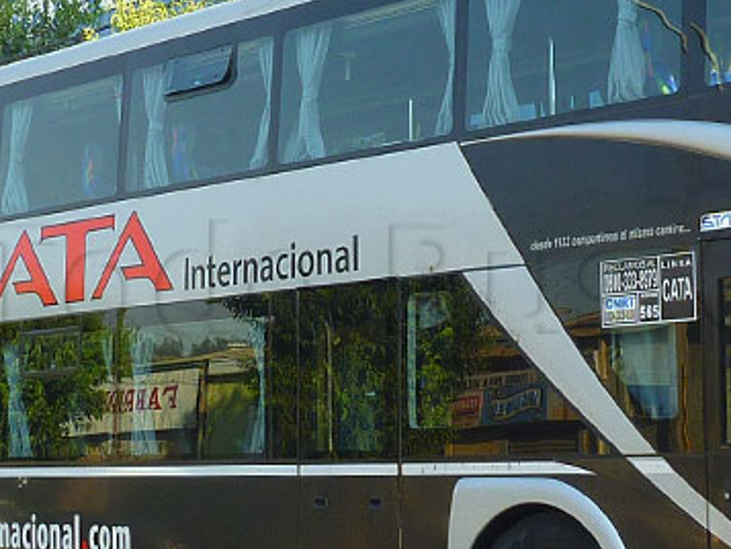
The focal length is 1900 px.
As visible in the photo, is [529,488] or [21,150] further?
[21,150]

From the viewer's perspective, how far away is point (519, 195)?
9604mm

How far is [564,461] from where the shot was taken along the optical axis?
30.5ft

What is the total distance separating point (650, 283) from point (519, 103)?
1.31m

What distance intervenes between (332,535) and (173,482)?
4.99 feet

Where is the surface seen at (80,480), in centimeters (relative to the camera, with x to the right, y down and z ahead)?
(-186, 135, 1252)

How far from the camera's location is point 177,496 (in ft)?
38.4

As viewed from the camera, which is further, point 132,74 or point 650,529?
point 132,74

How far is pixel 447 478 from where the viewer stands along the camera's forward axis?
9940 millimetres

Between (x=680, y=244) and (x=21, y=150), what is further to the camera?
(x=21, y=150)

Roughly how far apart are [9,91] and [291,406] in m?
3.81

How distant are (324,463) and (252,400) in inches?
28.9

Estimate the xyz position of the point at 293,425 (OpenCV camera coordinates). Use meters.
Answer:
(-0.41, 0.86, 10.93)

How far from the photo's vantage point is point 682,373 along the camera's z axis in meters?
8.80

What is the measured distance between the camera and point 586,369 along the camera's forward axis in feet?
30.3

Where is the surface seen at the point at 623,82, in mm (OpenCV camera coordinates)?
(1256, -932, 9227)

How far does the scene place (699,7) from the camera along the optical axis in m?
8.88

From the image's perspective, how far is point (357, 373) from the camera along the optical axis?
10.5 meters

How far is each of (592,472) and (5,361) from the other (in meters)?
5.40

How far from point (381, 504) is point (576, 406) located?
60.7 inches

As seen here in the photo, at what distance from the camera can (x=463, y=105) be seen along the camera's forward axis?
9.98 metres
